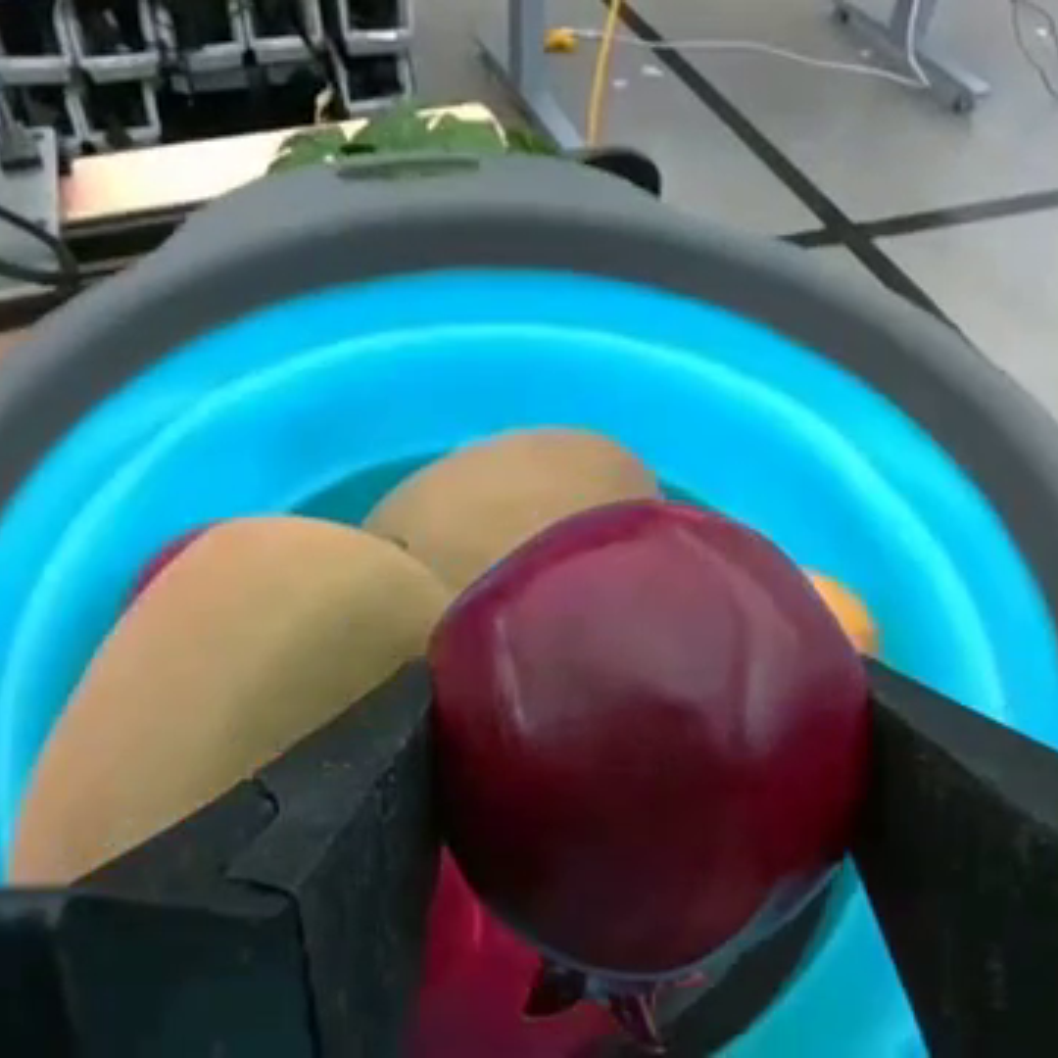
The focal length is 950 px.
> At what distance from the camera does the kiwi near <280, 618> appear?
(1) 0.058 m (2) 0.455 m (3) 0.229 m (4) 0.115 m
4
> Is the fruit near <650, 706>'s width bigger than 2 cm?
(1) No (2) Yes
2
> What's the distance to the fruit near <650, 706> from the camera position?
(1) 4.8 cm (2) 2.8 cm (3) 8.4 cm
3
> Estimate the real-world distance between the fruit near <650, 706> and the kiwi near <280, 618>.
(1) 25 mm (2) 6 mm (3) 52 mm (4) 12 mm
3
